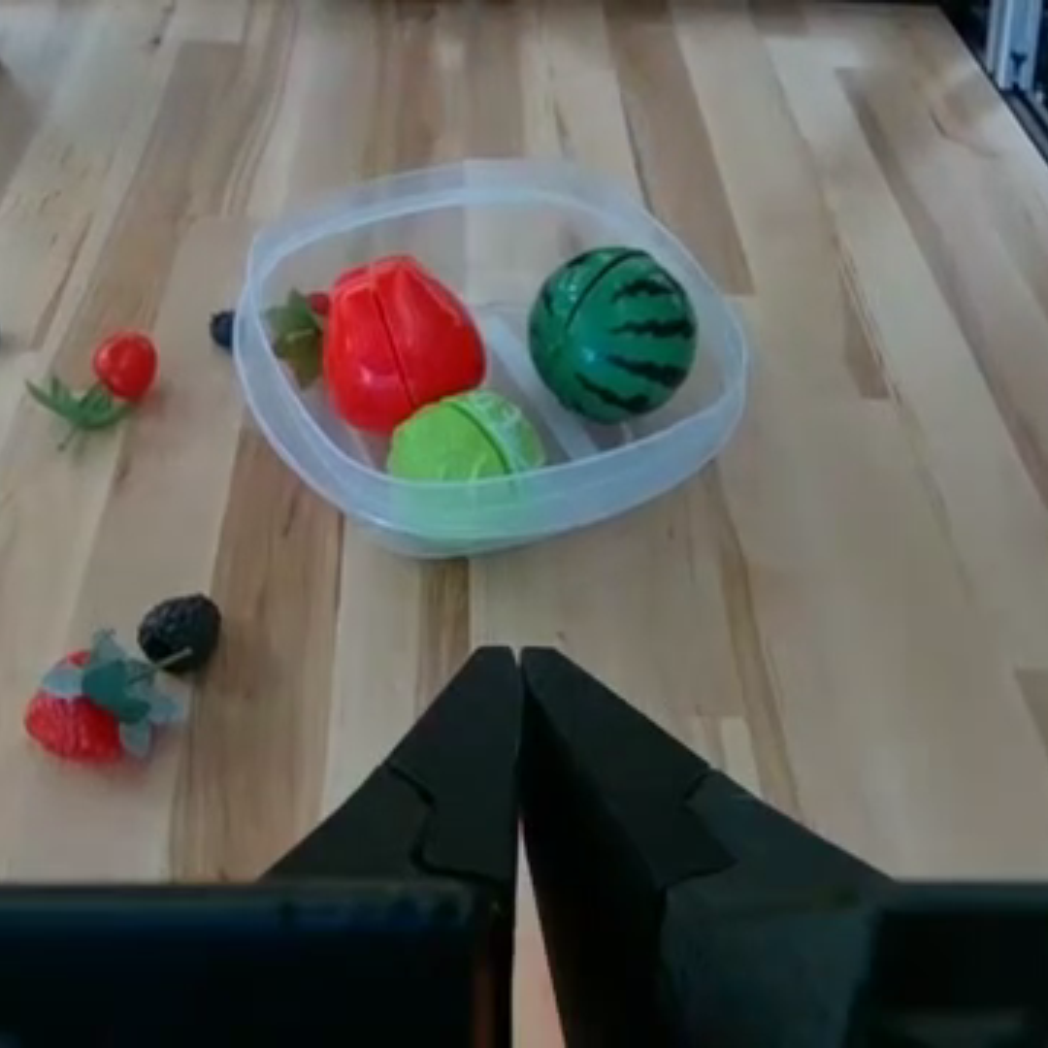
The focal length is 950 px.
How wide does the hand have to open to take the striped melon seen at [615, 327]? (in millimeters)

60 mm, roughly.

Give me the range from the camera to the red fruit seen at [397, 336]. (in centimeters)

It's roughly 32.6 cm from the lens.

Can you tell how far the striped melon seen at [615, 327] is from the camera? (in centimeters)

Looks like 31.9 cm.

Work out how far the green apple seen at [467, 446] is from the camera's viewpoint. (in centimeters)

Close to 30.1 cm.

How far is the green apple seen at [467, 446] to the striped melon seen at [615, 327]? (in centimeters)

It's about 6.8 cm.

